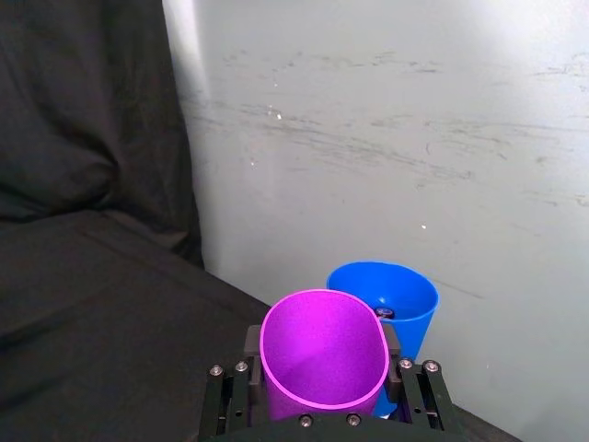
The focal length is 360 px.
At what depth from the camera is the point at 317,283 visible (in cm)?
80.3

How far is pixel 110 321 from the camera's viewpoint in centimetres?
44.2

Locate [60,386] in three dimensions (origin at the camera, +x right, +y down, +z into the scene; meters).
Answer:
(-0.231, 0.163, 0.355)

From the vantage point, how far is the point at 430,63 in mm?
497

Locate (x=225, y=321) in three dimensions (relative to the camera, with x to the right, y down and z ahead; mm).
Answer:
(-83, 123, 443)

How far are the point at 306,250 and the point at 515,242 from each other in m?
0.403

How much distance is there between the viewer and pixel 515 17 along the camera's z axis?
16.48 inches

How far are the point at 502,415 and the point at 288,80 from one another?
69.3cm

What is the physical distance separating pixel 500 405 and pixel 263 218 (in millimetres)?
578

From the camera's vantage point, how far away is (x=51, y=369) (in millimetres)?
374

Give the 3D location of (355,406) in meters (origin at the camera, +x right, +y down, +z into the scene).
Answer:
(0.021, 0.063, 0.123)

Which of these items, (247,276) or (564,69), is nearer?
(564,69)

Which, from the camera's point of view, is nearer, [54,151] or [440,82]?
[440,82]

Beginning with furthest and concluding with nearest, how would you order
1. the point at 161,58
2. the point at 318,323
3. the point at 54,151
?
the point at 161,58 → the point at 54,151 → the point at 318,323

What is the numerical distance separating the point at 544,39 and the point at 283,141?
443 millimetres

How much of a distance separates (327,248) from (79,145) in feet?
1.637

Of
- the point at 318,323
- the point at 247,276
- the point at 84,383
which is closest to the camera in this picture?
the point at 318,323

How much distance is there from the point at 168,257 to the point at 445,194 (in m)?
0.441

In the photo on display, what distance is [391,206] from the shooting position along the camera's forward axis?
0.612 metres

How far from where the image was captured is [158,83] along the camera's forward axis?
683 mm

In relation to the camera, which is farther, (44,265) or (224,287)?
(44,265)

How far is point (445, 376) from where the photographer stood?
0.654 m

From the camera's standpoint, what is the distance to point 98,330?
429mm
